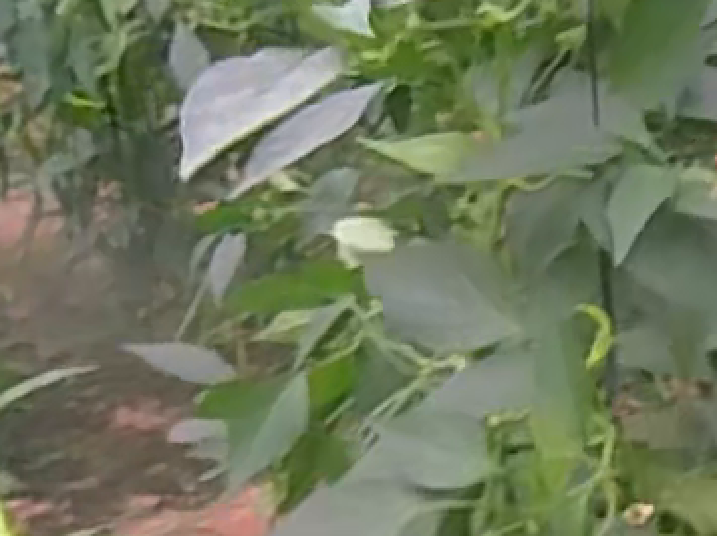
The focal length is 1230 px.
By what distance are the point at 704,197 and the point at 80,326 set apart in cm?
193.2

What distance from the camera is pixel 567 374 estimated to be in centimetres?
38.3

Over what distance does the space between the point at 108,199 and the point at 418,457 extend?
4.596 ft

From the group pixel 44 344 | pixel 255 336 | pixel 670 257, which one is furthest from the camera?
pixel 44 344

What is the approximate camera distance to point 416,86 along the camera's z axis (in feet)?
1.98

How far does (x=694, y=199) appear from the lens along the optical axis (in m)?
0.39

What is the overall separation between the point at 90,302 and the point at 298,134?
5.220 ft

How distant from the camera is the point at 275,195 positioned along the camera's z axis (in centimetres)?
96.4

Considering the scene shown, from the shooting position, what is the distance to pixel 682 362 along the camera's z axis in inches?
18.63

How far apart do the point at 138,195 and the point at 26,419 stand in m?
0.45

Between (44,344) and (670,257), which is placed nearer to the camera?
(670,257)

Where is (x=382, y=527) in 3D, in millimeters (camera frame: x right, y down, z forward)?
(8, 80, 384)

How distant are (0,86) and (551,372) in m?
1.41

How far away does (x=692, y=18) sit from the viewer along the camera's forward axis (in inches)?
22.34

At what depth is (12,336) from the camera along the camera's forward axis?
2.20 meters

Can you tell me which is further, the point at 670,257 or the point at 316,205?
the point at 316,205

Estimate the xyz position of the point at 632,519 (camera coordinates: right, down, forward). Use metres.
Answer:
(0.090, 0.083, 0.405)

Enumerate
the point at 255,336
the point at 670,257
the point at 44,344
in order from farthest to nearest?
the point at 44,344, the point at 255,336, the point at 670,257

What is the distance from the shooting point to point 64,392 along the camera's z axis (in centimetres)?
194.1

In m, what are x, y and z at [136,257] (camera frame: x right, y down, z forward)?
(-0.324, -0.016, 1.796)

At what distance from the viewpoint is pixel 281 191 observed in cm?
96.1

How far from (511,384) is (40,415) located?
1.63m
